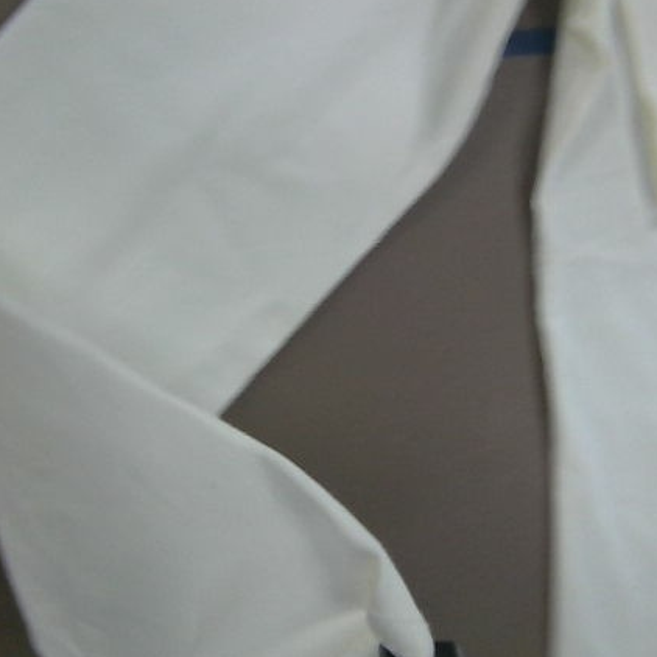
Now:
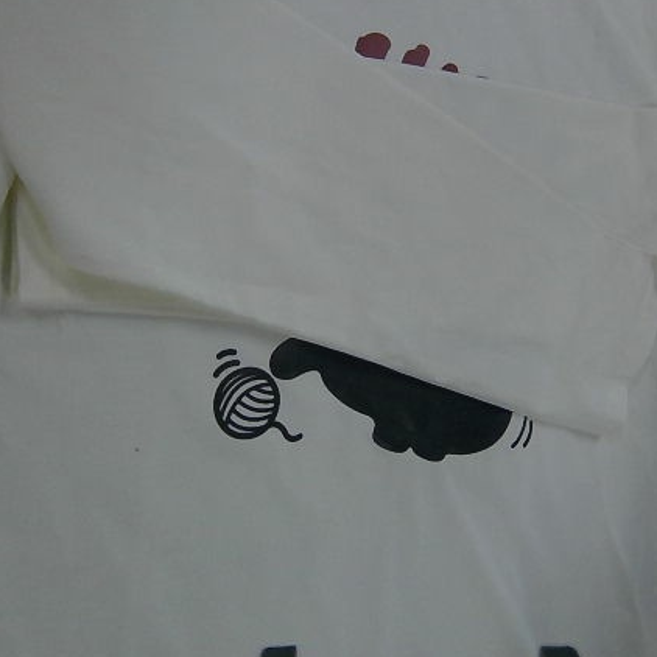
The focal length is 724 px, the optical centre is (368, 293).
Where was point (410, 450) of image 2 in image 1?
out of view
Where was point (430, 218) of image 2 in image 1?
out of view
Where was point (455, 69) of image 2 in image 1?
out of view
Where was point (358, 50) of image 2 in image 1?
out of view
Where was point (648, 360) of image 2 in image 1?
out of view
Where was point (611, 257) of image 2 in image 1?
out of view
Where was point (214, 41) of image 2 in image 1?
out of view
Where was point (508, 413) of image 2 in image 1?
out of view
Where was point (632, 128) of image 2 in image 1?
out of view
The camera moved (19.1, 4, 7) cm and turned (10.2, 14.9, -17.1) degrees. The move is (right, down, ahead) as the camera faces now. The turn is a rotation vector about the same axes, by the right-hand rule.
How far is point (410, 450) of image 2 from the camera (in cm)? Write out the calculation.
Match in image 1: out of view, so can't triangulate
Depth by eye ~ 36.3 cm
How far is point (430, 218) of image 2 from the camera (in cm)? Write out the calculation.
Match in image 1: out of view, so can't triangulate
Depth by eye ~ 36.8 cm
